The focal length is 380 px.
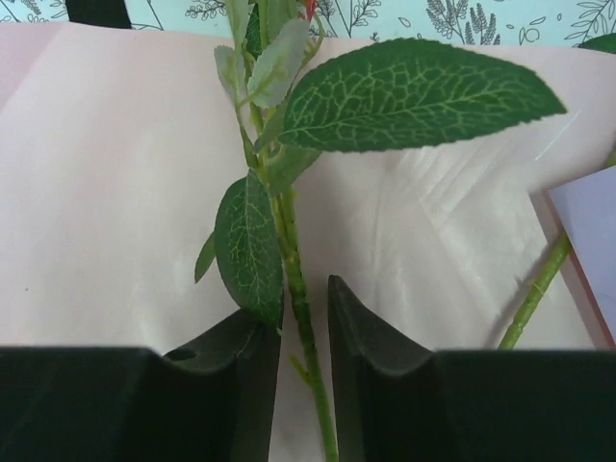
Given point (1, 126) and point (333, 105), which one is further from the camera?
point (1, 126)

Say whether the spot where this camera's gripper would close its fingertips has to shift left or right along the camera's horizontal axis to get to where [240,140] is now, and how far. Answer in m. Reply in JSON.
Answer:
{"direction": "left", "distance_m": 0.026}

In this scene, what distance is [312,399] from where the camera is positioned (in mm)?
146

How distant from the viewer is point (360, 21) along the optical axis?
0.160 metres

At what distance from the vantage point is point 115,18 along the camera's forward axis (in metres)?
0.163

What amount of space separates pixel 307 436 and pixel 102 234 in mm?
115

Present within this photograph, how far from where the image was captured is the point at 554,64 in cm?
15.2

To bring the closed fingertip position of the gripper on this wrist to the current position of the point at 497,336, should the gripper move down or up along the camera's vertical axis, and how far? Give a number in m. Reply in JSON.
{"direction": "down", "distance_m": 0.020}

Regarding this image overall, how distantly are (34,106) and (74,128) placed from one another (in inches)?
0.82

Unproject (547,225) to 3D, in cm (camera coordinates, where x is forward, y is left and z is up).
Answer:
(14.7, -9.3, 0.4)

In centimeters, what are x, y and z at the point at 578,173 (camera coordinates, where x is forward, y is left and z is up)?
(14.5, -10.5, 2.4)

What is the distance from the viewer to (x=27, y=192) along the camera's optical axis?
0.156 m

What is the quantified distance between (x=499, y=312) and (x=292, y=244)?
0.281ft

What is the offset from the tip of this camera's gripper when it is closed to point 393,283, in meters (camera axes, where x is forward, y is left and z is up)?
(0.000, -0.035, 0.000)

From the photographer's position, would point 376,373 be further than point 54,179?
No

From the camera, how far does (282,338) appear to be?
0.147 m

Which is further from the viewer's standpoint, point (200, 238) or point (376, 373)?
point (200, 238)

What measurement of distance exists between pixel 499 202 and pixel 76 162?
17.4cm

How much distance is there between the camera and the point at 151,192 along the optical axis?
15.4 centimetres

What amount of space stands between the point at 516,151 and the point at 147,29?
16.4 centimetres

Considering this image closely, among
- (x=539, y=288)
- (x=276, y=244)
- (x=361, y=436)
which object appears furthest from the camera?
(x=539, y=288)

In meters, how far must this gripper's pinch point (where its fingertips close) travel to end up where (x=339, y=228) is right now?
0.026

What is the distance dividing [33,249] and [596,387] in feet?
0.606

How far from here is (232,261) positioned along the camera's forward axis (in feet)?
0.326

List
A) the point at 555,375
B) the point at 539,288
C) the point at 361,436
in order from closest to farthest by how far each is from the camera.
the point at 555,375, the point at 361,436, the point at 539,288

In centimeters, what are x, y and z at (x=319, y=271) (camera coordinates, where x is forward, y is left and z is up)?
(14.9, -0.4, -1.4)

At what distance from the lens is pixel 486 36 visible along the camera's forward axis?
158 millimetres
